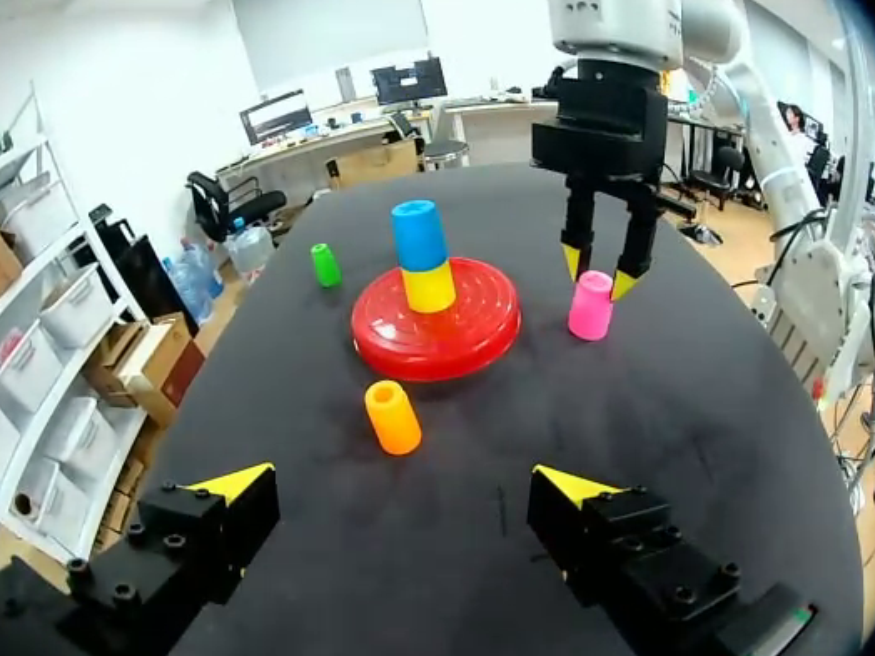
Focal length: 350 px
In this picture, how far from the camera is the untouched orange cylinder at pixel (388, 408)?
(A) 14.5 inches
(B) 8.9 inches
B
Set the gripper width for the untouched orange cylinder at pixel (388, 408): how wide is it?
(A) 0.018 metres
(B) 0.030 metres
B
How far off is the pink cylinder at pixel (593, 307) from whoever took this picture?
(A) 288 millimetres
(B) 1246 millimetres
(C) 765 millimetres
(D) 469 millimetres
A
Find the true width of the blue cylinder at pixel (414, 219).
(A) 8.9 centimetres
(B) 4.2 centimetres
B
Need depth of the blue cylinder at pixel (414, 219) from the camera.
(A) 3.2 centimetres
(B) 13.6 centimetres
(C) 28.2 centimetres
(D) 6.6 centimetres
C
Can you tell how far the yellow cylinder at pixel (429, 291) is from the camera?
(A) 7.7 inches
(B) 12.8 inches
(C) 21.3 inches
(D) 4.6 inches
B
